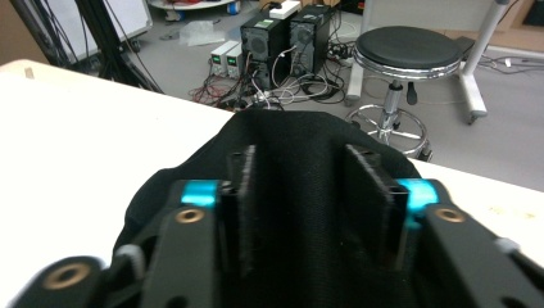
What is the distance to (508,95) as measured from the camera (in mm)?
1476

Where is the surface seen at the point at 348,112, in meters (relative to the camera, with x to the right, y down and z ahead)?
(0.404, -0.222, 1.467)

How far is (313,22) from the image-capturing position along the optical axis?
144.6 cm

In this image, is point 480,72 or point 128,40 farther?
point 128,40

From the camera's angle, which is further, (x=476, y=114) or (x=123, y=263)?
(x=476, y=114)

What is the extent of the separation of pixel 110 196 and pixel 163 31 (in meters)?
2.560

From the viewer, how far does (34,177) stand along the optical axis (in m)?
0.313

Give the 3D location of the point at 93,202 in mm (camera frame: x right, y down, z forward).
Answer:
(-181, 48, 280)

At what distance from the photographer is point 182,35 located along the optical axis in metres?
2.331

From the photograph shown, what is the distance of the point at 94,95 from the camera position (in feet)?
1.434

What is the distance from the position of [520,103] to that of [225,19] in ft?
7.466

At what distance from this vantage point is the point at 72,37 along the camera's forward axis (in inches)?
65.46

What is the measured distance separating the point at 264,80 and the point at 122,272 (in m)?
1.610

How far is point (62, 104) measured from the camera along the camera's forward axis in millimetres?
425

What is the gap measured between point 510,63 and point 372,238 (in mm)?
2256

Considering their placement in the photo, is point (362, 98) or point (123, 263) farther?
point (362, 98)

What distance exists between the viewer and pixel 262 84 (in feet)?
5.335
